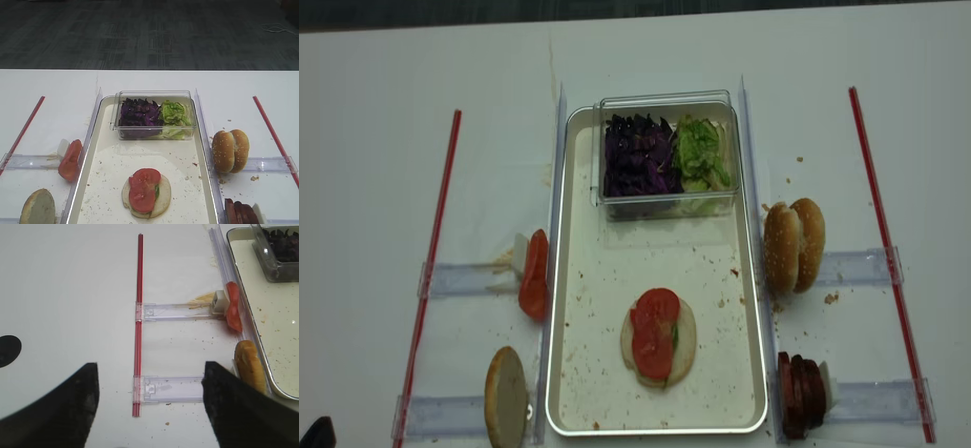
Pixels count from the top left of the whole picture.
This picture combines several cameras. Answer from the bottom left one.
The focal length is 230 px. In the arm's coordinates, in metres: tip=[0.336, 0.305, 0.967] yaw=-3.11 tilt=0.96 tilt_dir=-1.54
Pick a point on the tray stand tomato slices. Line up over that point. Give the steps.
Tray stand tomato slices: at (233, 312)
Spot straight below the gripper: (149, 437)
Error right in the picture ≈ 0.127 m
Error up in the picture ≈ 0.165 m
Picture right, in the arm's axes = (cos(yaw), sin(yaw)) = (cos(-3.11), sin(-3.11)) = (-1.000, -0.032)
Picture up, in the arm's axes = (-sin(yaw), cos(yaw)) = (0.032, -1.000)
Move = error right * picture right + error up * picture up = 0.127 * (-1.000, -0.032) + 0.165 * (0.032, -1.000) = (-0.122, -0.169) m
Goal = tip + move = (0.336, 0.305) + (-0.122, -0.169) = (0.214, 0.136) m
Distance to move = sqrt((-0.122)^2 + (-0.169)^2) = 0.208 m
Lined up to begin with (within 0.02 m)? 0.208 >= 0.02, so no
